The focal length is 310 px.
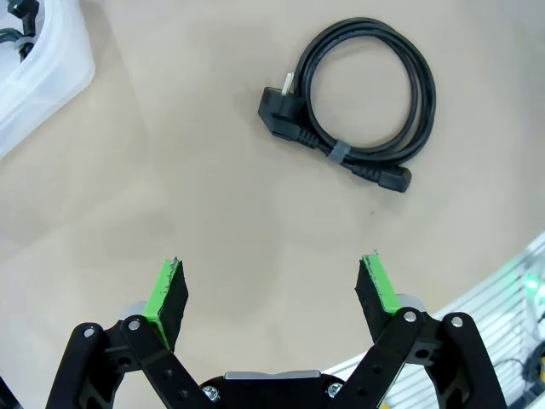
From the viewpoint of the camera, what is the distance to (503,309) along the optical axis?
1.564 feet

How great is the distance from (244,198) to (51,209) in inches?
8.30

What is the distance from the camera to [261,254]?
28.8 cm

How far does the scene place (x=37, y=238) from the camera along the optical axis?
27.2 cm

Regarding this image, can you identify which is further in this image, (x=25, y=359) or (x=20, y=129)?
(x=25, y=359)

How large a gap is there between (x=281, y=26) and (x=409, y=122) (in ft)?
0.518

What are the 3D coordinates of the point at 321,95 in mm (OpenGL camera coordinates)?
(47, 108, -276)

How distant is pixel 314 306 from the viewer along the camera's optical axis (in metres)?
0.296

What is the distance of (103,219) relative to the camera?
276 mm

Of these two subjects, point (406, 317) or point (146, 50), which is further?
point (146, 50)

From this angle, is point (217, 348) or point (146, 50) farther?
point (217, 348)

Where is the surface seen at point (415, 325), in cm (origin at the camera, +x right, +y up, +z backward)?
(4.8, -3.9, -9.1)

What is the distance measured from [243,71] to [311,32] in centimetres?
7.9

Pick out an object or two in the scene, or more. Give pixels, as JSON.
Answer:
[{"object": "clear plastic bin", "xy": [38, 72]}]

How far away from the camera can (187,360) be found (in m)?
0.295

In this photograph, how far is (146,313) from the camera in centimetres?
10.2

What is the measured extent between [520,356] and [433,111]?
66.0 centimetres

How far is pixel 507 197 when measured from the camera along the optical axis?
299 millimetres
